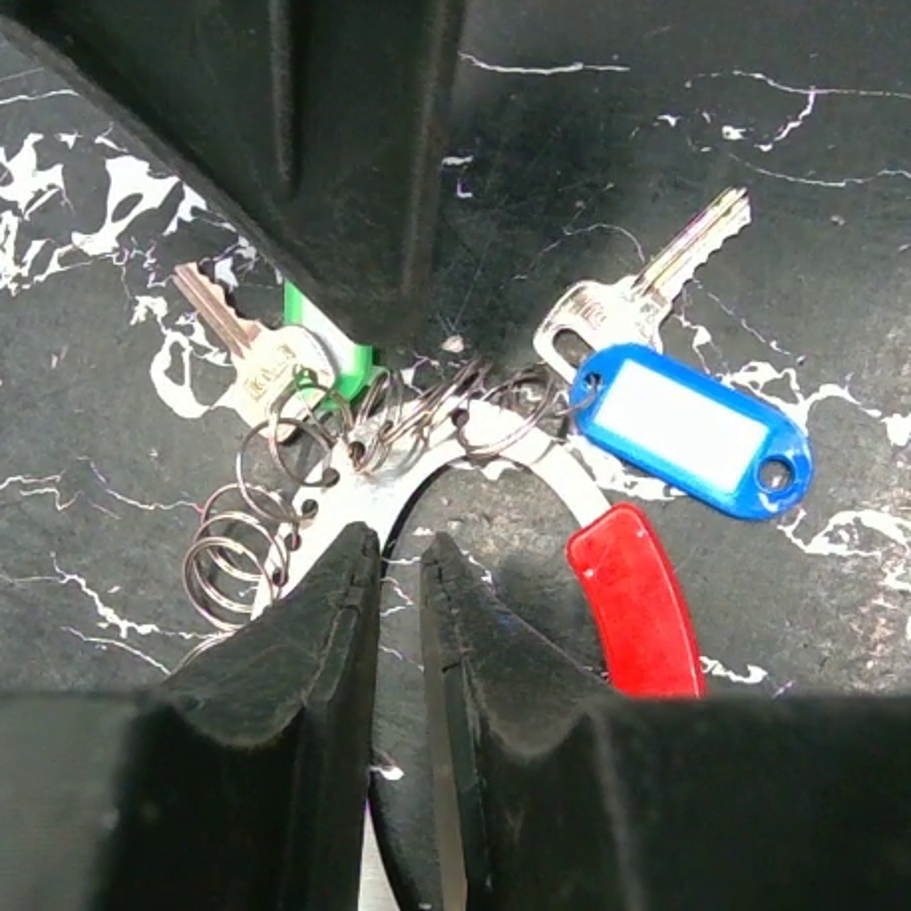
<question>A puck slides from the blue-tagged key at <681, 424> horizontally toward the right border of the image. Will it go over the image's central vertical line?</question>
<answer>No.</answer>
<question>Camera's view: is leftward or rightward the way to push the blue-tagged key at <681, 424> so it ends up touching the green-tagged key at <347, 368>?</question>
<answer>Leftward.</answer>
